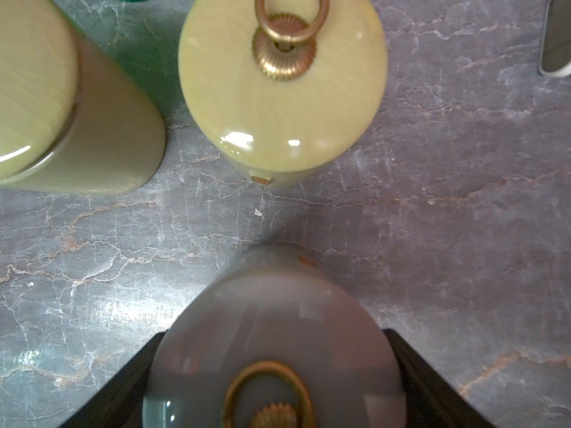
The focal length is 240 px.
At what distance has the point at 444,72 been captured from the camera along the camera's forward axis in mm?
186

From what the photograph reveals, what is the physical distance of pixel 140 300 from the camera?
17.0 cm

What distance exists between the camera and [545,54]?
0.614ft

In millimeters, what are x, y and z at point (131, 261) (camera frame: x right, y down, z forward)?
(-112, 33, 169)

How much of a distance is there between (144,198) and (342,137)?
0.487 feet

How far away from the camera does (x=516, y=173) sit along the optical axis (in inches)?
7.46

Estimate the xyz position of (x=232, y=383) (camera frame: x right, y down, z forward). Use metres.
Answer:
(-0.014, 0.042, 0.064)

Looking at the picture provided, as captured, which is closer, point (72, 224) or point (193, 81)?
point (193, 81)

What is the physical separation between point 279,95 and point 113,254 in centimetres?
16.4

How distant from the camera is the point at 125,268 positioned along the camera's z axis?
16.9 cm

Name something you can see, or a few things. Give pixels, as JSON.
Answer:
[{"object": "grey tea canister", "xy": [267, 296]}]

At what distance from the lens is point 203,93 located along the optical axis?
0.086m

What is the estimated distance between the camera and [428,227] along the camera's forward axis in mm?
185

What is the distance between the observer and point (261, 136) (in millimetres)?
87

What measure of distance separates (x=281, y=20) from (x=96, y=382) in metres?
0.236

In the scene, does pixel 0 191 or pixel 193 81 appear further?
pixel 0 191

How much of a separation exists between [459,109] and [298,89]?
6.54 inches
